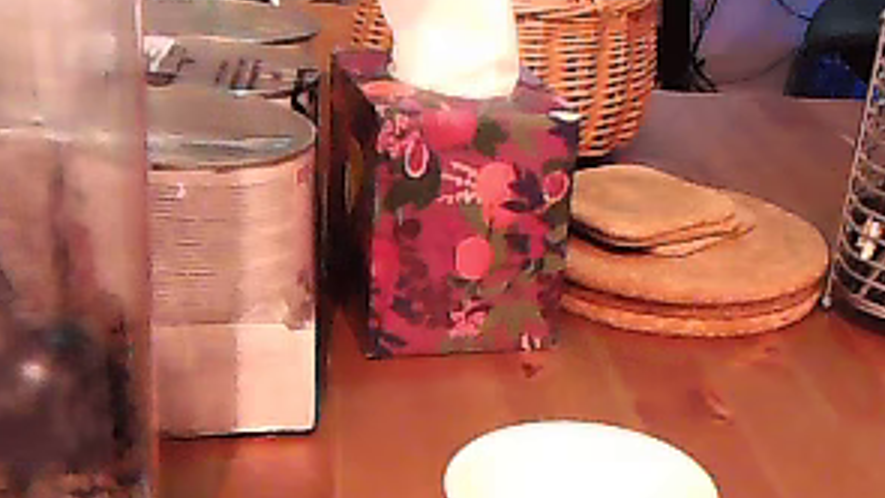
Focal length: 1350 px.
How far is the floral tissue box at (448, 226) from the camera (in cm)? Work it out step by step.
Physical size: about 12.4 cm
Edge pixels: (443, 352), (455, 98)
Size in pixels = sqrt((455 - 443)^2 + (352 - 98)^2) = 254 px
Distance = focal length * physical size / size in pixels = 1350 * 12.4 / 254 = 65.9 cm
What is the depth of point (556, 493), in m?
0.447
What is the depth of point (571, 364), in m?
0.656
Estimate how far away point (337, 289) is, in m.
0.701
